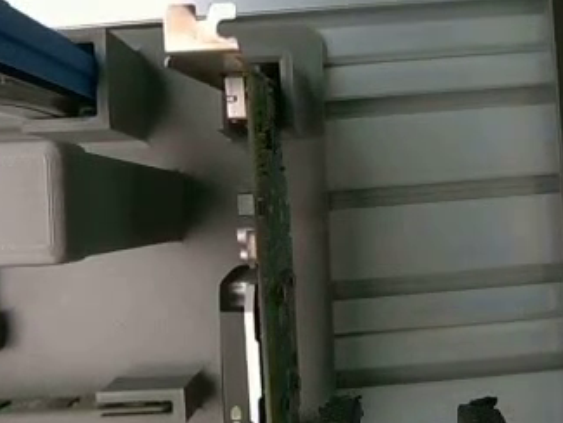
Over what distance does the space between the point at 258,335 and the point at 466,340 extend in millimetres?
115

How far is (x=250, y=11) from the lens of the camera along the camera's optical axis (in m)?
0.304

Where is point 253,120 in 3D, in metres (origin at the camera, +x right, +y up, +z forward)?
(-0.008, 0.029, 0.219)

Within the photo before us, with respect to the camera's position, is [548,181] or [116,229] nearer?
[116,229]

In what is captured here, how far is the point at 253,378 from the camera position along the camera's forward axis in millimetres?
223

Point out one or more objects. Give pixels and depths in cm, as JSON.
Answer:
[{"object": "gpu", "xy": [276, 262], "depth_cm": 24.0}]

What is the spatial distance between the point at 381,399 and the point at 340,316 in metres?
0.041

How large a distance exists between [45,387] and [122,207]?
0.434ft

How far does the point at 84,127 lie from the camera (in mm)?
268

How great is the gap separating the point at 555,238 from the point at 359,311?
92 mm

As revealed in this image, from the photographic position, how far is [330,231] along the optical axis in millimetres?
300

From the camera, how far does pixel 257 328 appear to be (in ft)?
0.729

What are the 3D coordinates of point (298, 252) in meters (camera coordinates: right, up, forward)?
(0.008, -0.018, 0.297)

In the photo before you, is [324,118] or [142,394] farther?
[324,118]

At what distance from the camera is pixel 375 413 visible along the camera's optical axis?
0.980ft

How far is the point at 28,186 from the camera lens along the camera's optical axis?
0.163 meters

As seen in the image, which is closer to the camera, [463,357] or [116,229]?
[116,229]

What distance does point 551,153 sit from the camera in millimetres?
287
